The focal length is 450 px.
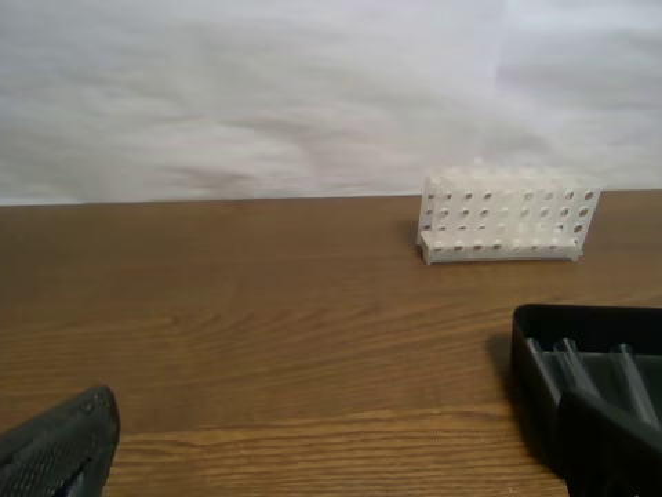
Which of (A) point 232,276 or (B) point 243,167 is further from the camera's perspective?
(B) point 243,167

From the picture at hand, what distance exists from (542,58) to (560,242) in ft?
0.841

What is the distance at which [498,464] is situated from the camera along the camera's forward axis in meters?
0.281

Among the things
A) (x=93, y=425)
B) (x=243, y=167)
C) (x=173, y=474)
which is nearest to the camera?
(x=93, y=425)

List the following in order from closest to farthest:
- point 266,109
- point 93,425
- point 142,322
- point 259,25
point 93,425
point 142,322
point 259,25
point 266,109

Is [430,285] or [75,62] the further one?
[75,62]

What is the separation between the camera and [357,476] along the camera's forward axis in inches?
10.73

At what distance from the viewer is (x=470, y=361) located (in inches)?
14.25

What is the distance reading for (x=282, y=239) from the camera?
537mm

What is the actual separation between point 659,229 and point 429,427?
1.566 ft

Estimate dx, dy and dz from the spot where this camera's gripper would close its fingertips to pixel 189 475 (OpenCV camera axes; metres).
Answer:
(-0.087, 0.102, 0.175)

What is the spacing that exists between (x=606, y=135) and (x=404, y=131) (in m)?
0.304

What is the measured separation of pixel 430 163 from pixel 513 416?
0.404 metres

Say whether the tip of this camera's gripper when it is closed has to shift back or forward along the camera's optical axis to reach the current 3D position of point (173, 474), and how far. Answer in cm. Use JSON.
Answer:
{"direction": "forward", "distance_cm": 17.5}

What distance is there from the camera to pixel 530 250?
19.70 inches

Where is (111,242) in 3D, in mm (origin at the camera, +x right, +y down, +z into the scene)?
(-258, -7, 524)

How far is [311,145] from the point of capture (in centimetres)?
60.8

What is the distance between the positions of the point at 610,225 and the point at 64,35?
2.350 ft

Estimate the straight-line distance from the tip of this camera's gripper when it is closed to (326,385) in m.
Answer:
0.250

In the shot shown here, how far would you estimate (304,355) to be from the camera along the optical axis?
36.4 cm

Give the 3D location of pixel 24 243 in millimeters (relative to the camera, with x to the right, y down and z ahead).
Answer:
(-357, -6, 517)

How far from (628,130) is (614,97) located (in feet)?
0.199

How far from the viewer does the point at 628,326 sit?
0.366 meters

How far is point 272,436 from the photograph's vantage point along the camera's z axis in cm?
29.7

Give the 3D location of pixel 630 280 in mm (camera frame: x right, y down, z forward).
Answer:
(318, 34, 469)

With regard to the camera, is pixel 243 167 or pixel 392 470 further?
pixel 243 167

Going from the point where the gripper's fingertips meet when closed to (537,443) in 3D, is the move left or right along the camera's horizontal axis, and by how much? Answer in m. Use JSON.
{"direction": "right", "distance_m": 0.137}
